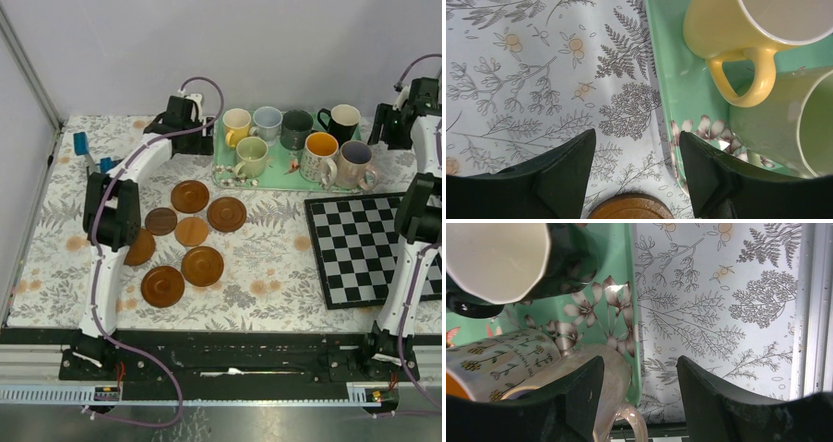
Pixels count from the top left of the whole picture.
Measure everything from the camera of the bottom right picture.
Input: The gripper must shift which way to line up with the floral cup at (501, 355), left or right?
Output: left
Input: Under 8 cm from my fingertips to the black cup at (496, 255)?
Output: No.
Input: Robot, how far forward along the tool axis is the floral cup at (501, 355) from your fingertips? (Unit: cm) Digits only.
Output: 1.8
